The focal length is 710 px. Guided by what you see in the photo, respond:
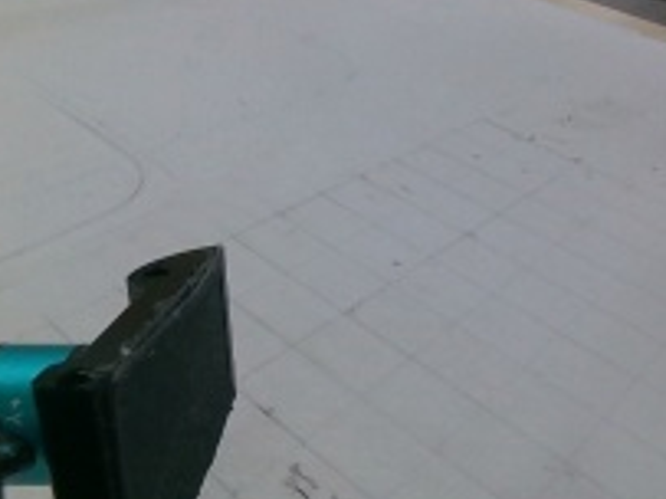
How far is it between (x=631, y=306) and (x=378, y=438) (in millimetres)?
96

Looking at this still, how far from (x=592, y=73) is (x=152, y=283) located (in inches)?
13.12

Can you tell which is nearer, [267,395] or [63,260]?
[267,395]

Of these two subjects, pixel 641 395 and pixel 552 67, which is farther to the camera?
pixel 552 67

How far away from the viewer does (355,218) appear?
0.239 metres

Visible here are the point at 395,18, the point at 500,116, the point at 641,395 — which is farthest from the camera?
the point at 395,18

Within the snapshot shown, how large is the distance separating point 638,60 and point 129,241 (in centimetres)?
30.7

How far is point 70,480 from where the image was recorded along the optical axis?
6.9 cm

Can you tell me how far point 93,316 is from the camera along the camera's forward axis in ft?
0.632

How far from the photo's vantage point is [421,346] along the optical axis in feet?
0.626

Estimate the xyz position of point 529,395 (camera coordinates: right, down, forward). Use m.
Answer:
(0.051, 0.038, 0.178)

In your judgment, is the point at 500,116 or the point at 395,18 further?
the point at 395,18

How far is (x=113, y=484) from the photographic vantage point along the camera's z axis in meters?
0.069

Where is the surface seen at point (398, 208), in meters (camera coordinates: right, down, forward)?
(0.023, -0.014, 0.246)

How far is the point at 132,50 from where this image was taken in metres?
0.336

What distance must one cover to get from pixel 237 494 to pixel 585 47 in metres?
0.341

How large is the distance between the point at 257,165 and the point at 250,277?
0.065 metres

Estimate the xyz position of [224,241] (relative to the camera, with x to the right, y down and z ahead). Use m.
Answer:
(-0.032, -0.002, 0.224)

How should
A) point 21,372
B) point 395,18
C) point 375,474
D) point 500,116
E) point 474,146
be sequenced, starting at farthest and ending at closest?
point 395,18
point 500,116
point 474,146
point 375,474
point 21,372

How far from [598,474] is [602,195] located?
0.134 meters

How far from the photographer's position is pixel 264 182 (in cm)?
25.2

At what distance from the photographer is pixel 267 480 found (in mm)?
155

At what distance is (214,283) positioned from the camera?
0.098 metres
